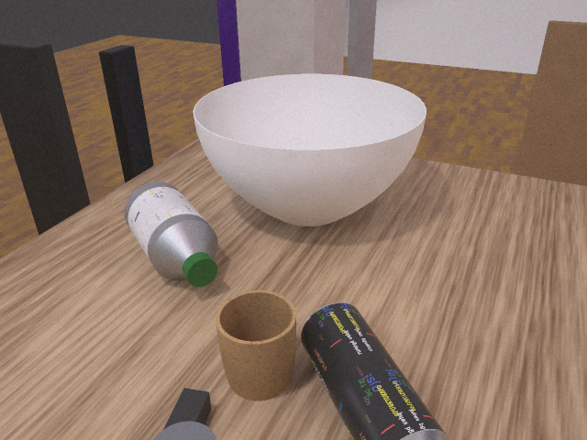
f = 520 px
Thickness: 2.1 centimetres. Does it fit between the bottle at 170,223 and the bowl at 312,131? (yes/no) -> yes
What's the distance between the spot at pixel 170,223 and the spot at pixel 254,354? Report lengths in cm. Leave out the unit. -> 18.2
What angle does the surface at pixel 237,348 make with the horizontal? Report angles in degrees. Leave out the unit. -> 90
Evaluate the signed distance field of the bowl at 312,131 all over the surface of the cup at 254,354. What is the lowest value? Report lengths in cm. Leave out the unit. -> 12.8
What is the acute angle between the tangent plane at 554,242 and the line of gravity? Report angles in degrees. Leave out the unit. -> 90
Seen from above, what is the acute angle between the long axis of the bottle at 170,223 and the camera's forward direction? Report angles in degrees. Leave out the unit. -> 30
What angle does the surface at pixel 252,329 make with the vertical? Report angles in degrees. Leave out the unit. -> 4
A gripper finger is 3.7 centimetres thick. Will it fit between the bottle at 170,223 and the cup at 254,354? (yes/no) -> yes
